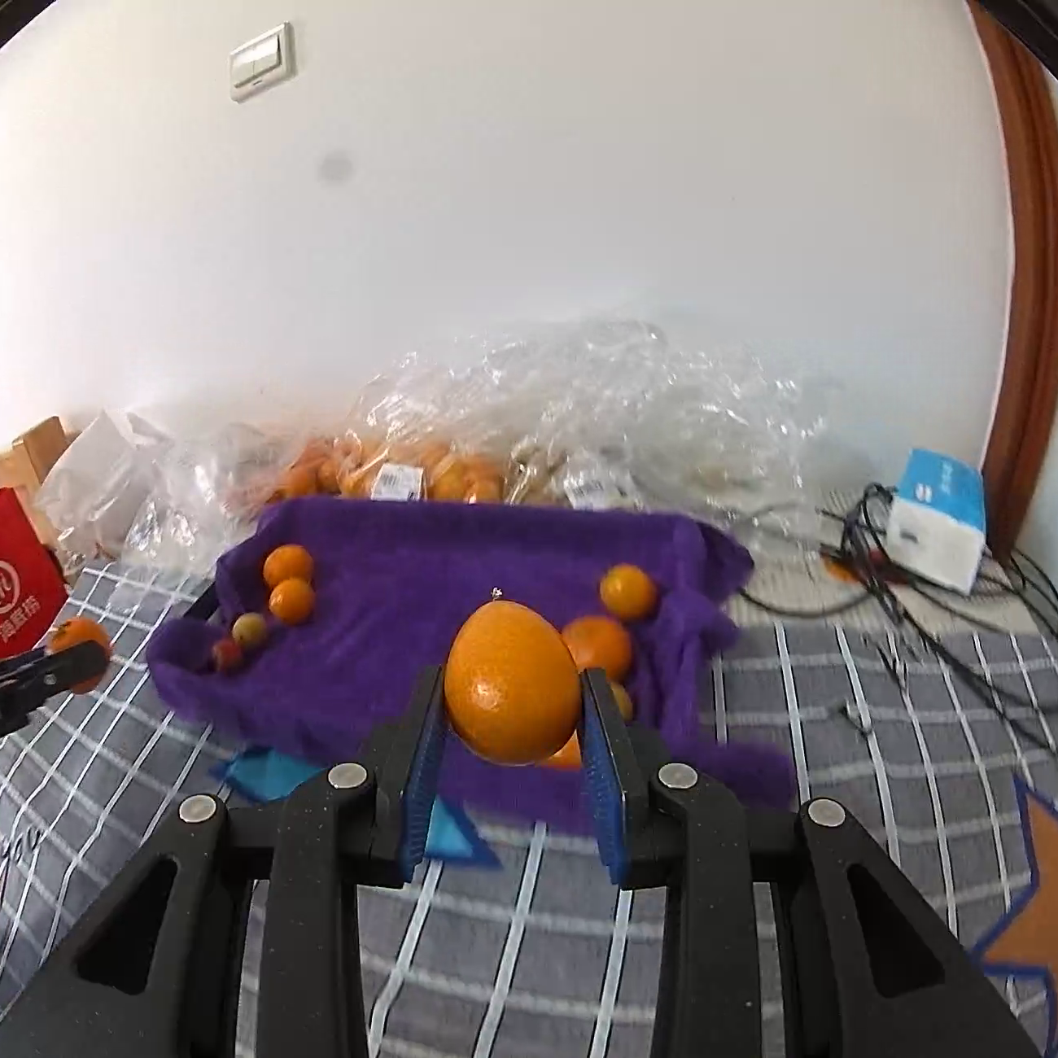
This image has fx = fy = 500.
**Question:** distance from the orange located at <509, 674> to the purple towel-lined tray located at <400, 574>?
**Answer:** 10.8 in

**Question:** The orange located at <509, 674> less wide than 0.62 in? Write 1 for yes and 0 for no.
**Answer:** 0

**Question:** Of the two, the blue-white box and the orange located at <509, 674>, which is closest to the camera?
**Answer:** the orange

